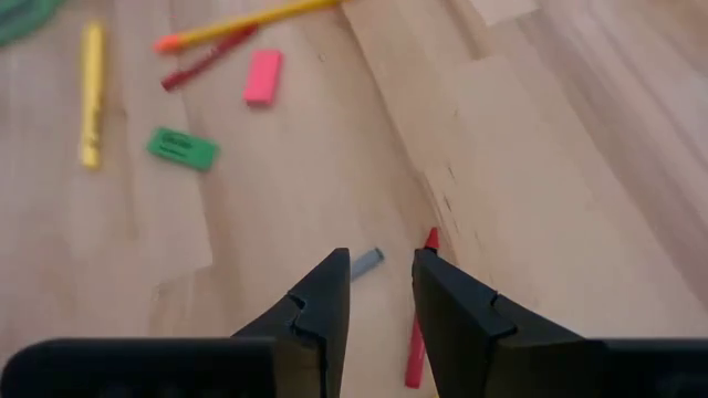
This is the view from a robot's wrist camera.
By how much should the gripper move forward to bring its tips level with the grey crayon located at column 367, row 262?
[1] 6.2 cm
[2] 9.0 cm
[2] 9.0 cm
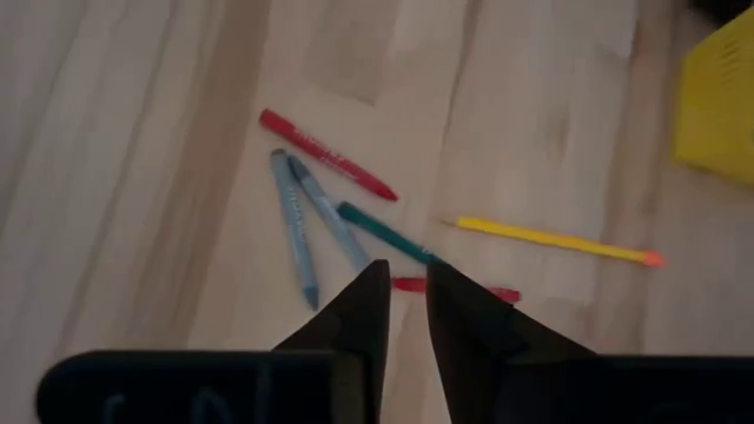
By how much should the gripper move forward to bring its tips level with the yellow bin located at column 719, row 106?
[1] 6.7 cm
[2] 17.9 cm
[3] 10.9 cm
[2] 17.9 cm
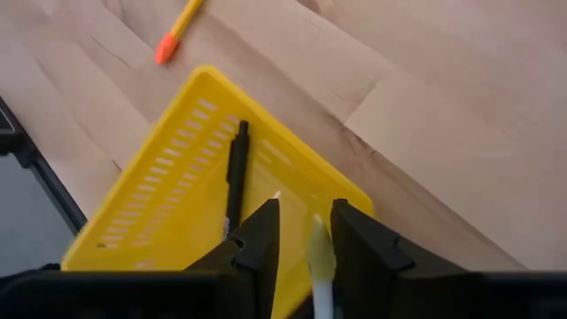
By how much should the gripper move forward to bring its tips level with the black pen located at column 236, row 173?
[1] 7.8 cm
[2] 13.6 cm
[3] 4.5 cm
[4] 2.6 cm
[1] 7.8 cm
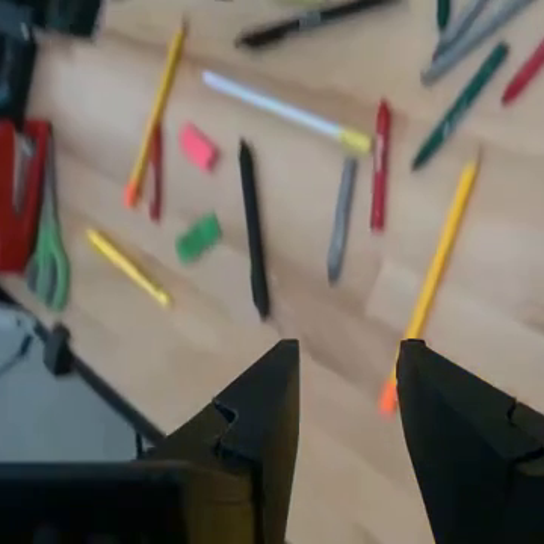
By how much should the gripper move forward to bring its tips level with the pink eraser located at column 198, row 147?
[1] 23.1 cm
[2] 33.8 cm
[2] 33.8 cm
